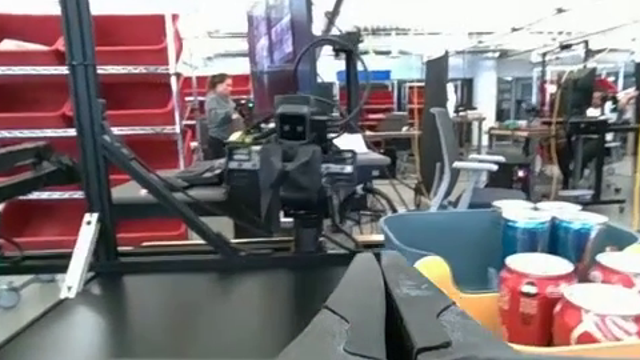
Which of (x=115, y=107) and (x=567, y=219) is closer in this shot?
(x=567, y=219)

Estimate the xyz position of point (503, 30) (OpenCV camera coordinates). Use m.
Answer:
(2.300, -1.877, 5.435)

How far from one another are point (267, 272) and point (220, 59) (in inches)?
169.92

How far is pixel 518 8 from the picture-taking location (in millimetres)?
5400

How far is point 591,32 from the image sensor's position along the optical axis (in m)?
5.478

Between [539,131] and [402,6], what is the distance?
2.222 meters

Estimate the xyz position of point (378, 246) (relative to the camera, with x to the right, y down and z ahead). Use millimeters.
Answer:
(116, 133, 855)

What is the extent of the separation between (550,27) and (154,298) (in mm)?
6157

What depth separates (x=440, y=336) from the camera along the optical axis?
0.063m

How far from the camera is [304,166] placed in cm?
58.6

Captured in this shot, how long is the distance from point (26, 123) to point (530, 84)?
5440 mm

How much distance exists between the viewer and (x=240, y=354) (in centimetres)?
48.3

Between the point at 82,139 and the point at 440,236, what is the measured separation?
60.7 cm

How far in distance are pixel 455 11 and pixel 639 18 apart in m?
2.357

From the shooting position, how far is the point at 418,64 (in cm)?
553.4

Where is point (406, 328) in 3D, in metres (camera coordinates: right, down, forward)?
(0.014, 0.024, 0.069)

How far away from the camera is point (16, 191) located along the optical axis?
2.612ft

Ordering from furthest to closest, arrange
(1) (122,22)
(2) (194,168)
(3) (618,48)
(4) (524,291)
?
(3) (618,48), (1) (122,22), (2) (194,168), (4) (524,291)

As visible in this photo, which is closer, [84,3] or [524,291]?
[524,291]

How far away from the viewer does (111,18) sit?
9.202 feet

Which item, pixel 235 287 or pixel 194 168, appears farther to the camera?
pixel 194 168

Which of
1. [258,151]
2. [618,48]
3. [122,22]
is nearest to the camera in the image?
[258,151]

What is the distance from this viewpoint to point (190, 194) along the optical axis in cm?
122.2
